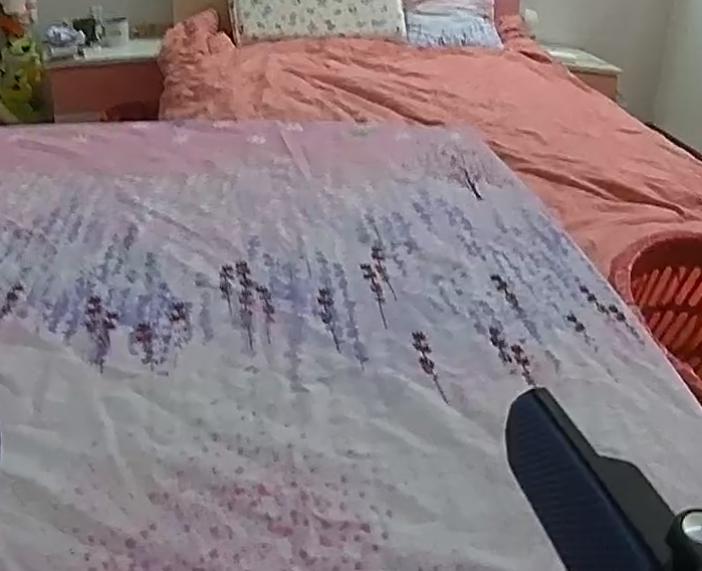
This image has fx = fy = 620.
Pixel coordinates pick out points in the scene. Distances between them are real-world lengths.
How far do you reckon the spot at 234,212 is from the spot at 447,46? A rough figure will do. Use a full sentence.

The vector from the spot at 234,212 to the spot at 447,46 has a length of 2.0 m.

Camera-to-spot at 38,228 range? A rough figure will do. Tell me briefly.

The spot at 38,228 sits 0.4 m from the camera.

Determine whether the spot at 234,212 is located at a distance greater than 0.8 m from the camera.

No.

